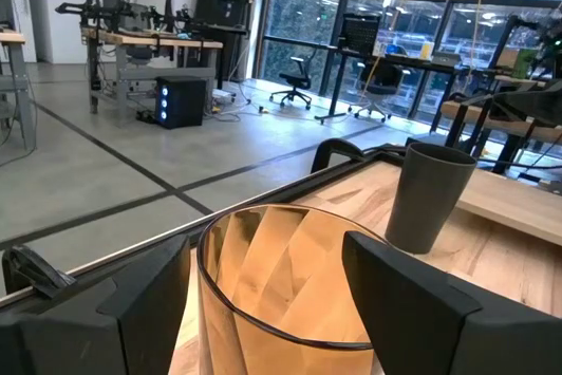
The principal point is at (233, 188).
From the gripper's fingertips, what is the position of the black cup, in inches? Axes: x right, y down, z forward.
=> (8.8, -1.7, 11.0)
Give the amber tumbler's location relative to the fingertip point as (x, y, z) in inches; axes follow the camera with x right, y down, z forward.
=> (0.0, 0.6, 2.4)
